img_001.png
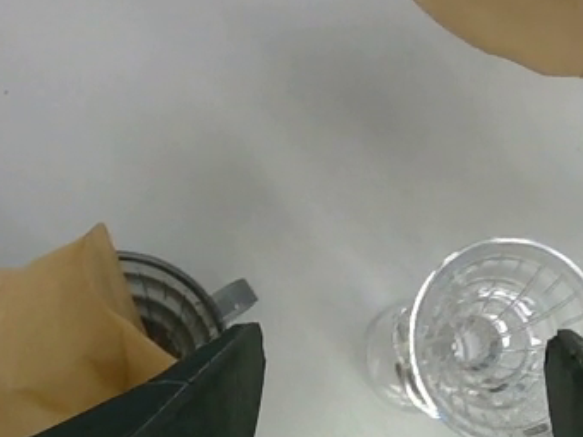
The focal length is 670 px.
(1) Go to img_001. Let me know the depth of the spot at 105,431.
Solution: about 9.1 cm
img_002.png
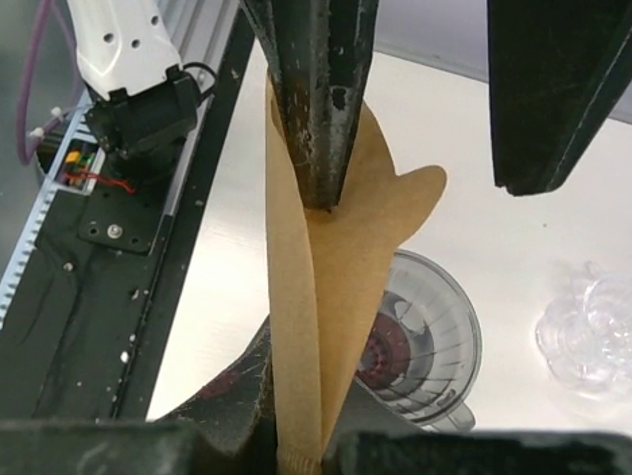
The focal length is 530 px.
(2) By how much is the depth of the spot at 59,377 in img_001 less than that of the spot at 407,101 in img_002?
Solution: 32.6 cm
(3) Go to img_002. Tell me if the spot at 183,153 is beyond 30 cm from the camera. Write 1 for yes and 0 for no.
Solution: 1
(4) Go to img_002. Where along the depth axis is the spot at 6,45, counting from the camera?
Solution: about 56.7 cm
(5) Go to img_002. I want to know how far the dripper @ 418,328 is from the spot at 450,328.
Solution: about 2.6 cm
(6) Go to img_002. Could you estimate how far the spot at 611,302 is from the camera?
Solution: about 57.7 cm
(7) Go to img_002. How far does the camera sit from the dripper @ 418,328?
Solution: about 35.1 cm
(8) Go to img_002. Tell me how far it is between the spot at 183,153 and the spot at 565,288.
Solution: about 44.5 cm
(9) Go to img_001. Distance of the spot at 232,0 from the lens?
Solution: about 58.3 cm
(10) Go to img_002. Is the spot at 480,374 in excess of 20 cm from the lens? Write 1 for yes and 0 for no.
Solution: 1
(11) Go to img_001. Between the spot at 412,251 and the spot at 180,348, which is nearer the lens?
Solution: the spot at 180,348
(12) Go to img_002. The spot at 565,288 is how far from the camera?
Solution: about 59.2 cm
